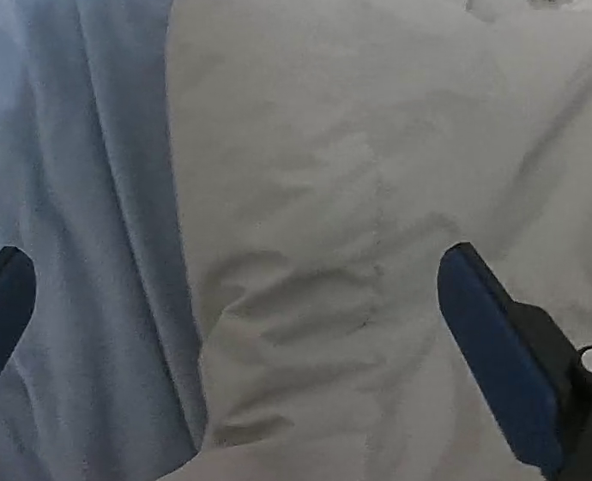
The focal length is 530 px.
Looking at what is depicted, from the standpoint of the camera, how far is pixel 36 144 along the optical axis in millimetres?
216

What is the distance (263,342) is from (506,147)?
105 mm

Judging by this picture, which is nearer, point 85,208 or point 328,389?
point 328,389

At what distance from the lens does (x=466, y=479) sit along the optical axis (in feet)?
0.485

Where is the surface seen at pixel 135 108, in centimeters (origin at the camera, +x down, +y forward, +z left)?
(-5.8, 22.5, 7.2)

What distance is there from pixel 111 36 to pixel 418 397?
8.32 inches

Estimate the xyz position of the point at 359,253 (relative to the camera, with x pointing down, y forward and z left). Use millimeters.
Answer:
(4, 152, -18)

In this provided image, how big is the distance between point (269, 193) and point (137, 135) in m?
0.096

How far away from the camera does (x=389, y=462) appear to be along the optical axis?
14.4 cm

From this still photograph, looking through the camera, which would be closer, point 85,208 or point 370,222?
point 370,222

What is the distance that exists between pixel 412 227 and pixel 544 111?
8.0 centimetres

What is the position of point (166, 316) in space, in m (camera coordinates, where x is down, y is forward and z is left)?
(0.031, 0.204, 0.050)

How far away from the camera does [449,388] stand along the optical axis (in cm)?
15.5

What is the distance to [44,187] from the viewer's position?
0.693 feet

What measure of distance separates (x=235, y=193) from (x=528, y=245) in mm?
104

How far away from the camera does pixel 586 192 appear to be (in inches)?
7.13

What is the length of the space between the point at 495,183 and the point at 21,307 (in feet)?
0.487

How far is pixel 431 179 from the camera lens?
16.2 cm

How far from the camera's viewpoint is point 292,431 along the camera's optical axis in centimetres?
14.4

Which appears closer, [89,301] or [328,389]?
[328,389]

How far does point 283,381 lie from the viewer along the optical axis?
149mm
